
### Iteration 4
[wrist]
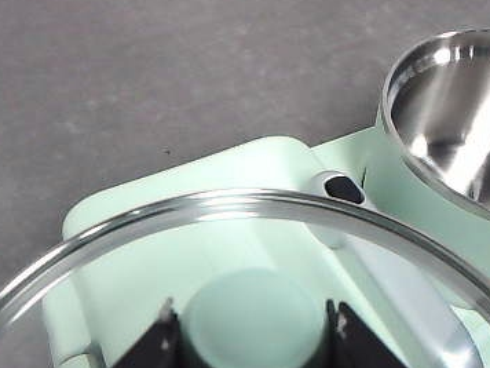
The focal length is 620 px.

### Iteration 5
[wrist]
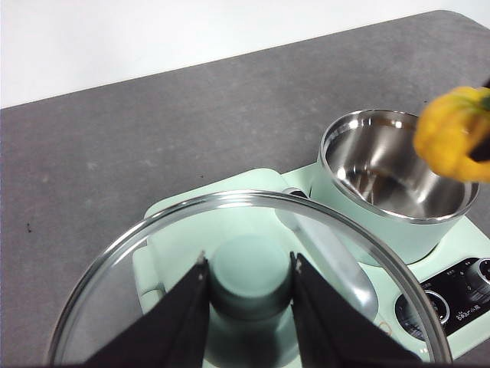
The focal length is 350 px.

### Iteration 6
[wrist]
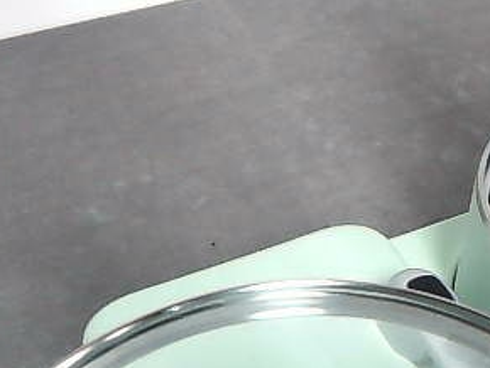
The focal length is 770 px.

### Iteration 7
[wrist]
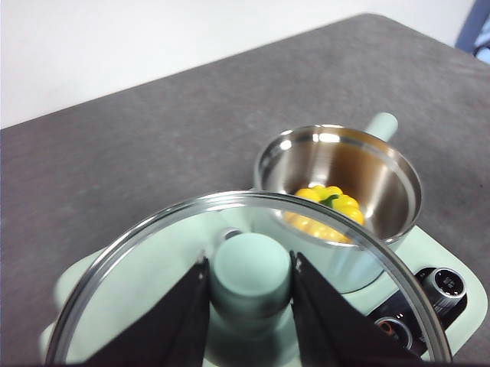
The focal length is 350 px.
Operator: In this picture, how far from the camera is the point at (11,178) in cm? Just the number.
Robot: 49.9
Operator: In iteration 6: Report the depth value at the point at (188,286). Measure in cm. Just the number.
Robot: 37.9
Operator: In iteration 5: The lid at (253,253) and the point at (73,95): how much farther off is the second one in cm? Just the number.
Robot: 51.4
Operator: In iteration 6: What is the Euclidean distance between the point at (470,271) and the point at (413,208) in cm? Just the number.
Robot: 17.2
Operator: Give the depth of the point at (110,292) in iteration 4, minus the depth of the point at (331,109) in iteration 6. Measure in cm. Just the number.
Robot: -28.5
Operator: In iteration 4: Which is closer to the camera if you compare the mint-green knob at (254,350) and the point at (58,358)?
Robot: mint-green knob at (254,350)
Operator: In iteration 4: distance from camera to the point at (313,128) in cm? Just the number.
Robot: 54.0
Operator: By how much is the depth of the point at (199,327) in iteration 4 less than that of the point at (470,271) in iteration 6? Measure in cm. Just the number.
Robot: 25.5
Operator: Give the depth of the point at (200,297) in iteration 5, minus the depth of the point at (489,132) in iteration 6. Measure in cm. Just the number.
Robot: -49.9
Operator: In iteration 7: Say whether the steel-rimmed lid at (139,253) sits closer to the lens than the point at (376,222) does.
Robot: yep
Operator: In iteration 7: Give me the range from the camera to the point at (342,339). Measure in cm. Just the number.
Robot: 7.2
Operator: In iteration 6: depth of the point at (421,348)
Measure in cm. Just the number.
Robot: 19.5
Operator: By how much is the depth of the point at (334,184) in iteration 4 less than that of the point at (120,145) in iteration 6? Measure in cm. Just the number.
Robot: 25.1
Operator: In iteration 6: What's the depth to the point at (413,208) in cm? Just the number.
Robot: 53.7
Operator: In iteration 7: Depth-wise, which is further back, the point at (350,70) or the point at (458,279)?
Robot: point at (350,70)
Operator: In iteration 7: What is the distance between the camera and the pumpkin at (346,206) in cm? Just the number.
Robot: 37.9
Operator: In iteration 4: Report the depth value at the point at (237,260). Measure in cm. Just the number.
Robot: 33.3
